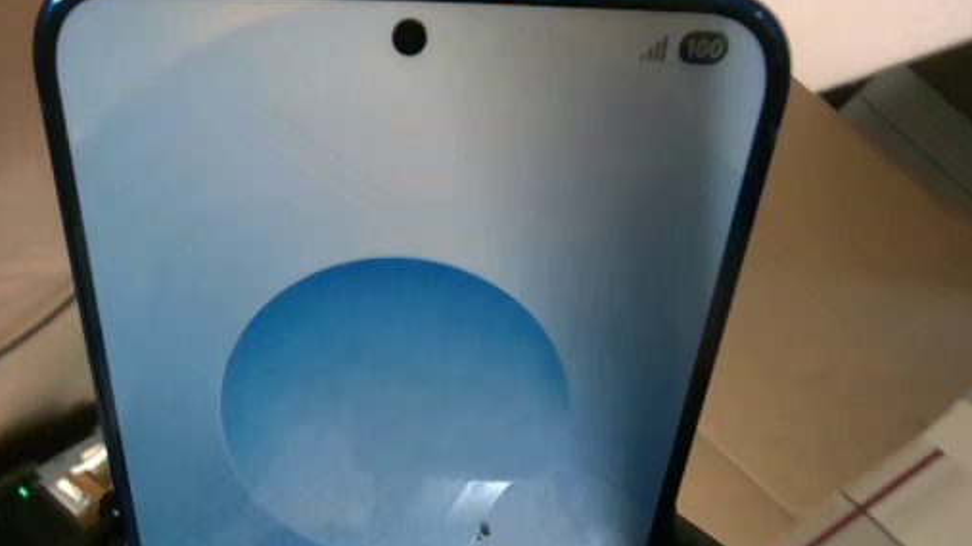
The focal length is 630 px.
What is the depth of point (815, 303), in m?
0.805
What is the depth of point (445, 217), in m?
0.071
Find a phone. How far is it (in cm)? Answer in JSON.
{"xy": [411, 181], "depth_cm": 6.9}
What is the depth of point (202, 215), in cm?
7.1
